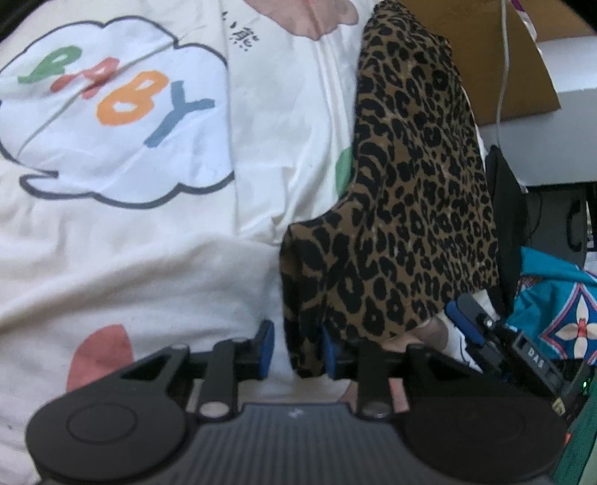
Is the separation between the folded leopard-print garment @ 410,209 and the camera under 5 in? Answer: No.
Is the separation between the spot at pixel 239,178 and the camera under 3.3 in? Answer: No.
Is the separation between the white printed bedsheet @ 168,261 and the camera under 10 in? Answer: Yes.
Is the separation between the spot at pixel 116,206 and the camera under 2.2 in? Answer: No.
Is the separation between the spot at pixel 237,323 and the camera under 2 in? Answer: No.
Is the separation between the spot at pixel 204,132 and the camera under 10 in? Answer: Yes.
